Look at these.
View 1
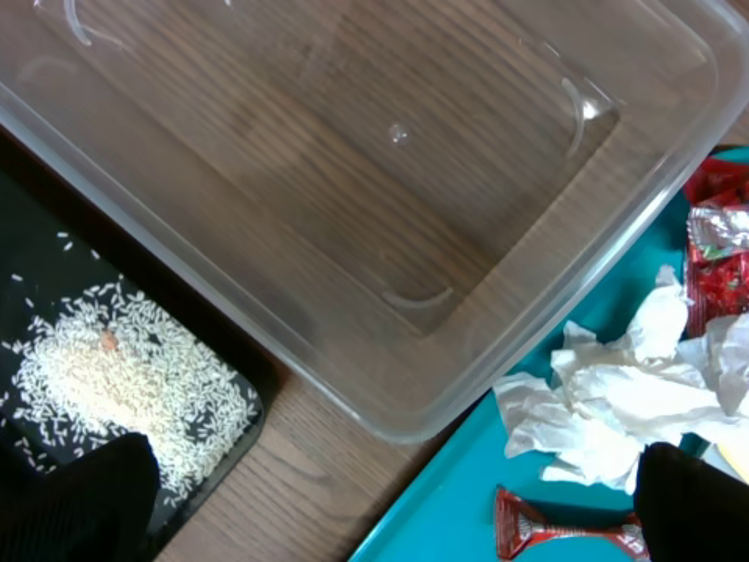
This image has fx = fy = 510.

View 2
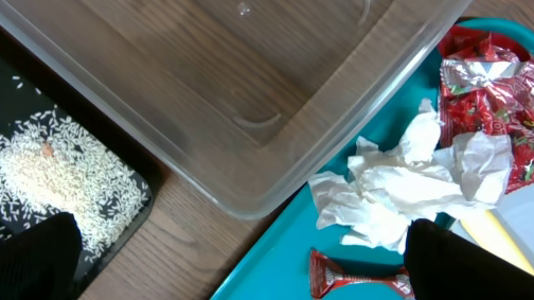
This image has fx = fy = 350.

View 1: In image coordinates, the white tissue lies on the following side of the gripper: right.
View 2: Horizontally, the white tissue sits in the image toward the right.
